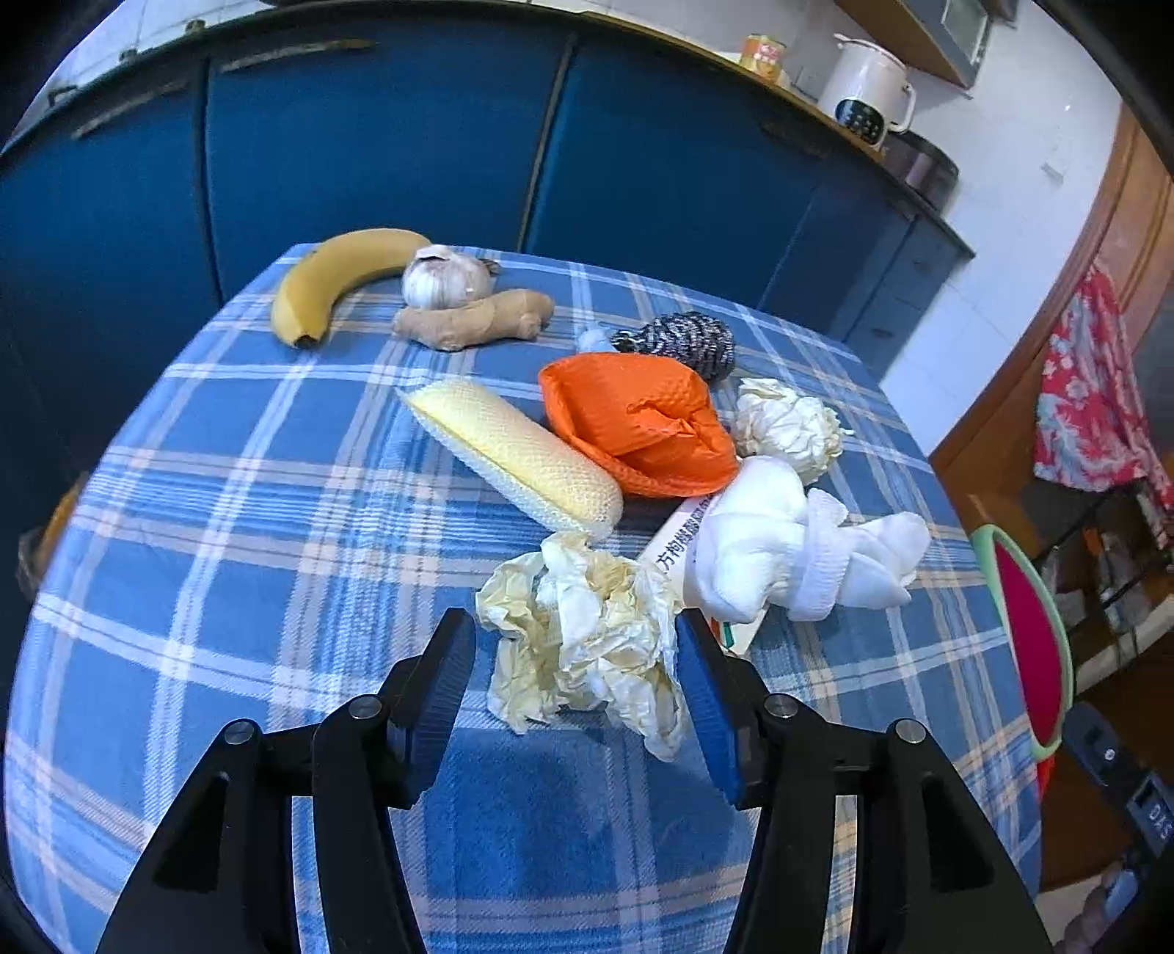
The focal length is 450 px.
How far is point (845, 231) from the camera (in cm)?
63.8
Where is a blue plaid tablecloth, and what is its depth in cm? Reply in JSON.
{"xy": [243, 514], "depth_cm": 14.2}
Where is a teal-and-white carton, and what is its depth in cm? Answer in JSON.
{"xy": [678, 543], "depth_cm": 15.6}
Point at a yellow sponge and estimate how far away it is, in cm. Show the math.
Location: (513, 456)
Endpoints: (490, 484), (534, 421)
Size in pixels = √((534 - 490)² + (484 - 421)²) = 77 px
Real size ≈ 2.7 cm
Depth = focal length × real size / size in pixels = 450 × 2.7 / 77 = 15.8 cm
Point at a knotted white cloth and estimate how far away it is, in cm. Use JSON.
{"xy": [793, 551], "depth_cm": 13.1}
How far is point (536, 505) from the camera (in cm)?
14.3
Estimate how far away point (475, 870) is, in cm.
9.4
